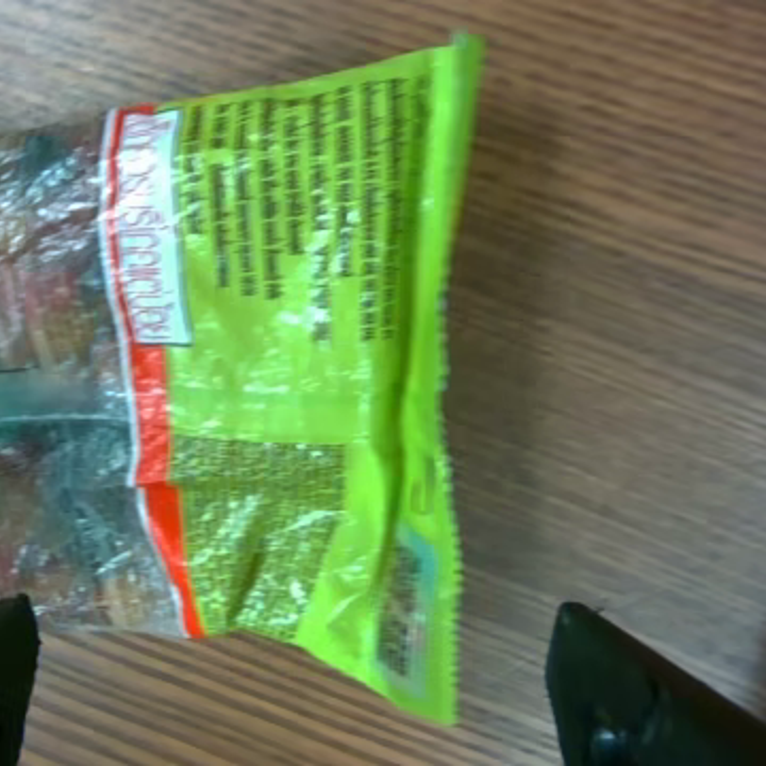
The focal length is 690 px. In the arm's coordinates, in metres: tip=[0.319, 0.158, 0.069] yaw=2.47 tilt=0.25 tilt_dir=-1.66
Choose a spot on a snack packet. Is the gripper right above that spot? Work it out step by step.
Snack packet: at (139, 288)
Going straight down, the gripper lands at: (328, 490)
Gap right in the image ≈ -0.038 m
Gap up in the image ≈ 0.043 m
Image right, in the arm's axes = (cos(yaw), sin(yaw)) = (cos(2.47), sin(2.47)) = (-0.783, 0.622)
Image up, in the arm's axes = (-sin(yaw), cos(yaw)) = (-0.622, -0.783)
Move = gap right × image right + gap up × image up = -0.038 × (-0.783, 0.622) + 0.043 × (-0.622, -0.783) = (0.003, -0.057) m
Target = tip + move = (0.319, 0.158) + (0.003, -0.057) = (0.322, 0.101) m
Length of the move = √(0.003² + (-0.057)²) = 0.057 m
Lined up (within 0.02 m)? 0.057 ≥ 0.02, so no
